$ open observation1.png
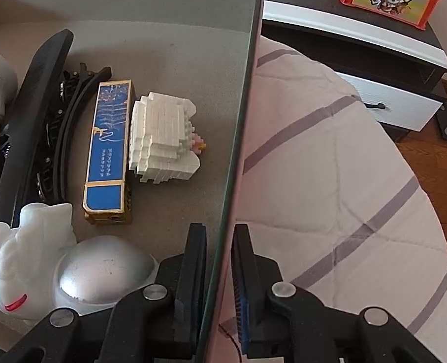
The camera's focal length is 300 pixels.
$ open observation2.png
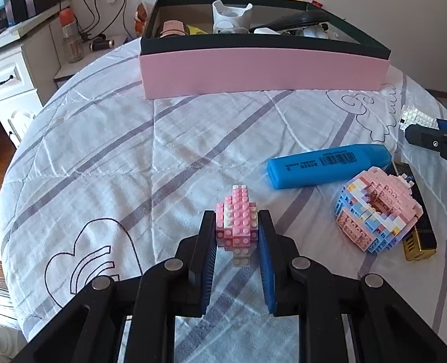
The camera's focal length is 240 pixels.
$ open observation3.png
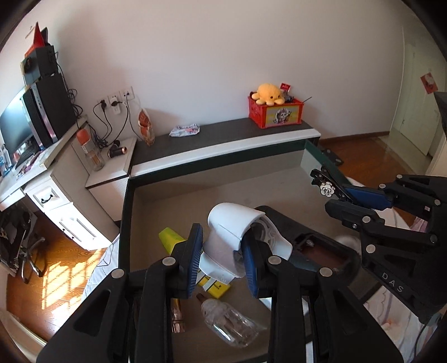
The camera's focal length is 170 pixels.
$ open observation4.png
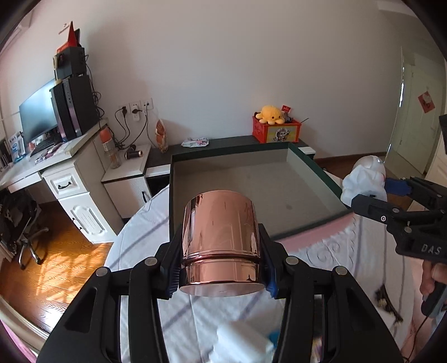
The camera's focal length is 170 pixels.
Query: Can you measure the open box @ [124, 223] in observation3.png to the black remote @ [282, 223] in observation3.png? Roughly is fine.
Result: 17 cm
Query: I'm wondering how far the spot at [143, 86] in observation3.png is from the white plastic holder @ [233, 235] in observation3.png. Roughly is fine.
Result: 108 cm
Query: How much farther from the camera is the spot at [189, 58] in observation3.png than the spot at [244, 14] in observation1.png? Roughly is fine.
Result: 62 cm
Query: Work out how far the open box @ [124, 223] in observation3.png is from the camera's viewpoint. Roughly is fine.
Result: 17 cm
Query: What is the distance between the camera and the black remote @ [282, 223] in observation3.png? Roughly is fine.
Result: 17 cm
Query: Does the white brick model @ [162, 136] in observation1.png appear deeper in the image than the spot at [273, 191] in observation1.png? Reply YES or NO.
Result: NO
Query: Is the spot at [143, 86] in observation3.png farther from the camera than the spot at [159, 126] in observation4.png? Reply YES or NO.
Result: NO
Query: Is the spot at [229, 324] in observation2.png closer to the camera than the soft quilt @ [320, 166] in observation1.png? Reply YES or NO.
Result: YES
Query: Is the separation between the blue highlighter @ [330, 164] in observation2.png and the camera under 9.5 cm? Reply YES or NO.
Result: NO
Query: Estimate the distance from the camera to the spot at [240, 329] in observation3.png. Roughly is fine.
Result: 11 cm
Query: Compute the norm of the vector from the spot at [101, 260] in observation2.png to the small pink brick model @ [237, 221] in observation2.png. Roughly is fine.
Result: 8 cm
